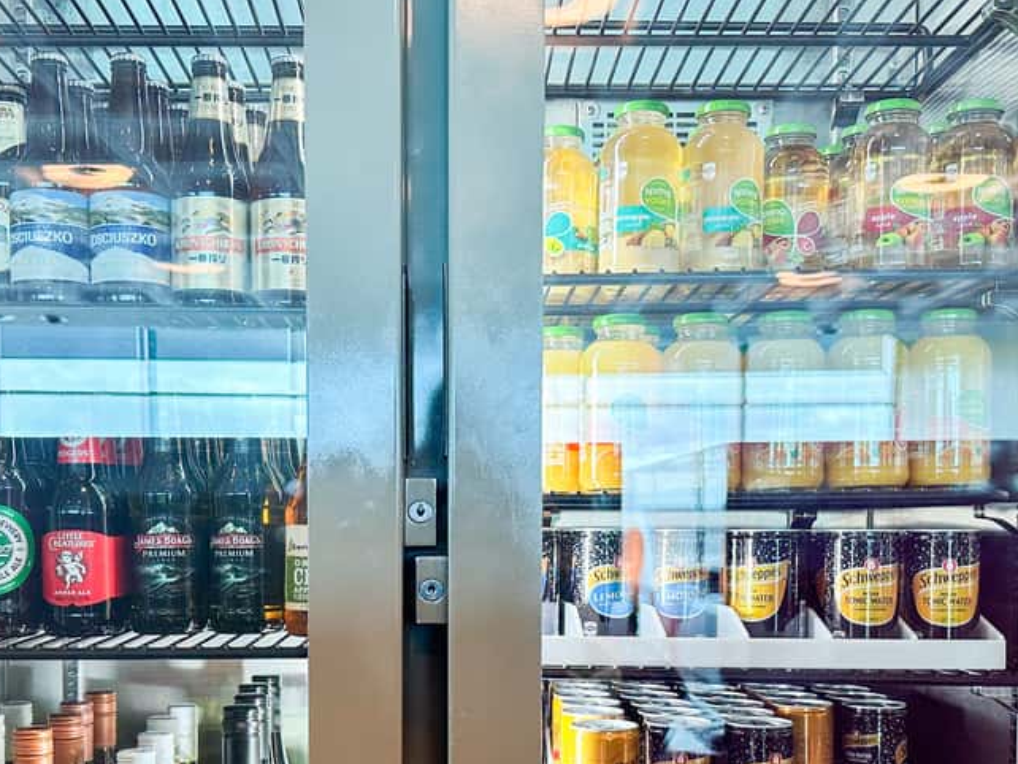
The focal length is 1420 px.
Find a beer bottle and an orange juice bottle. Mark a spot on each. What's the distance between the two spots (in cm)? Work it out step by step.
Beer bottle: at (279, 192), depth ~ 123.3 cm
Orange juice bottle: at (869, 401), depth ~ 122.5 cm
Gap in the image plane ~ 54.2 cm
Depth gap = 123.3 - 122.5 = 0.8 cm
Distance = sqrt(gap in the image plane**2 + depth gap**2) = sqrt(54.2**2 + 0.8**2) = 54.2 cm
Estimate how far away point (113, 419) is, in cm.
132.7
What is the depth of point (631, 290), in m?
1.22
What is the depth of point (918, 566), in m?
1.20
